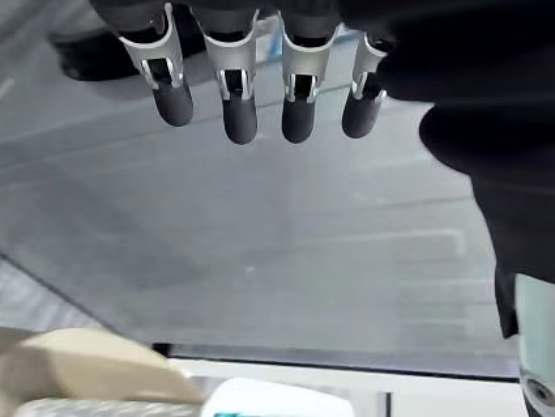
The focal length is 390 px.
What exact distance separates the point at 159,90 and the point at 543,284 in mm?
135

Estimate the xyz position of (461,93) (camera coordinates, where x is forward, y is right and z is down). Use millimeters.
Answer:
(56, 27, -17)

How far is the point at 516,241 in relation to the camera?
7.9 cm

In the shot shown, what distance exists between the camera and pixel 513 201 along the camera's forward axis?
7.2 centimetres

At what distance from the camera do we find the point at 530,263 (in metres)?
0.081

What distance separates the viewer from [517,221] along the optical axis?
0.246 ft

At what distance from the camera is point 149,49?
0.123 m

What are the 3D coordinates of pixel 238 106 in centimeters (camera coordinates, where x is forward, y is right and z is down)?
(15.9, -1.6, -4.1)

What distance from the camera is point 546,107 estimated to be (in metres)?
0.054

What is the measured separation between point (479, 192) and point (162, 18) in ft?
0.295

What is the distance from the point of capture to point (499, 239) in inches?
3.32

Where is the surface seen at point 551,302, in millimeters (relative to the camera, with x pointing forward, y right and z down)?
(88, 65, 22)

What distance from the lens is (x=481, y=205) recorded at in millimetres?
83

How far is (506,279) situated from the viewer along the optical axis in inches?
3.75
